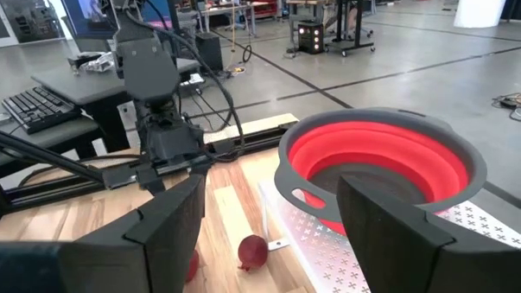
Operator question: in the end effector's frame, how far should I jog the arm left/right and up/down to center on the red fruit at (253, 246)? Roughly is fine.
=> right by 3 mm / down by 250 mm
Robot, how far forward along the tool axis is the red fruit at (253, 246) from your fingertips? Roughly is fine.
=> 244 mm
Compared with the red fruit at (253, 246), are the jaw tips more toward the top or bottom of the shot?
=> top
